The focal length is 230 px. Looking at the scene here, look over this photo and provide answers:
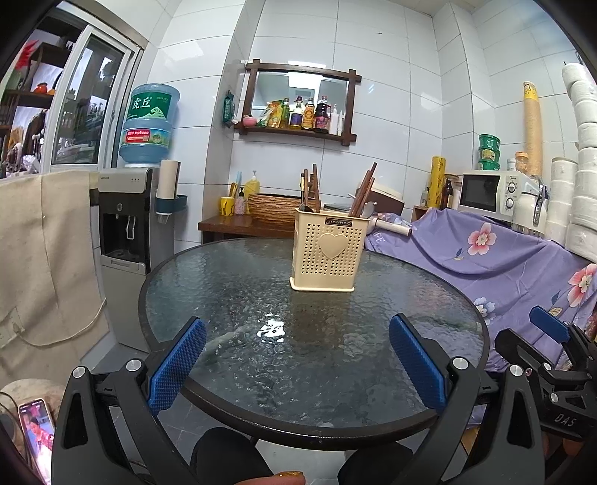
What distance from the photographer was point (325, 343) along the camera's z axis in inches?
11.86

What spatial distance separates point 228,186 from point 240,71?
0.80m

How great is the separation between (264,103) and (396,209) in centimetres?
108.6

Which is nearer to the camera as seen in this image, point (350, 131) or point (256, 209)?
point (256, 209)

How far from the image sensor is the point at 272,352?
10.66 inches

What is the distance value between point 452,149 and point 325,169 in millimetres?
938

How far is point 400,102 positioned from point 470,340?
1613 mm

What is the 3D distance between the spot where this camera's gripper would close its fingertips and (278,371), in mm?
151

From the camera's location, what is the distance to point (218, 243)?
712 mm

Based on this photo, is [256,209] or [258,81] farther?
[258,81]

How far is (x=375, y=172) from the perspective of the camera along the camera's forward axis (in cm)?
141.4

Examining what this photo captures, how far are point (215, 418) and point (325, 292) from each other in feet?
1.10

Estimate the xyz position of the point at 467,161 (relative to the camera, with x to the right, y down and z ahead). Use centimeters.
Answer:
(106.9, -57.0, 107.8)

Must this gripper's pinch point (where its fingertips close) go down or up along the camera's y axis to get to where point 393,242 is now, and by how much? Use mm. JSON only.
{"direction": "up", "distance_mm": 76}

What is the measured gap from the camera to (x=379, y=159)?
1389mm

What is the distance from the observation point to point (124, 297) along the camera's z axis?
875 millimetres

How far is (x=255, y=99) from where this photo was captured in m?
1.28

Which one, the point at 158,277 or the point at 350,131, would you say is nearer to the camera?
the point at 158,277

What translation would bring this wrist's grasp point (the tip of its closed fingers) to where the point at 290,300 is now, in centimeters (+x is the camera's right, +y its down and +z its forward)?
(-1.4, 5.6, 28.2)

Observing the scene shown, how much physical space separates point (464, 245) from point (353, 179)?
0.83 m

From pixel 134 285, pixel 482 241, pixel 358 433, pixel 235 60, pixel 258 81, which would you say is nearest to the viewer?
pixel 358 433

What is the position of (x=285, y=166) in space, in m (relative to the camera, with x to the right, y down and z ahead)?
(-0.082, -0.540, 1.399)

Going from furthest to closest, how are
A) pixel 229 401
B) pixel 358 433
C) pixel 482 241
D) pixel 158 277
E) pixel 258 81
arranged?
1. pixel 258 81
2. pixel 482 241
3. pixel 158 277
4. pixel 229 401
5. pixel 358 433

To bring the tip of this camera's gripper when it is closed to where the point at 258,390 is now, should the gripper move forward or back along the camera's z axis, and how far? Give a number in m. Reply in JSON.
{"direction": "forward", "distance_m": 0.075}

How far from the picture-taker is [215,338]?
0.28 m

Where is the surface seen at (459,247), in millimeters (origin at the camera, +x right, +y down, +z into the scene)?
(760, -18, 894)

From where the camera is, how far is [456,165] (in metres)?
1.19
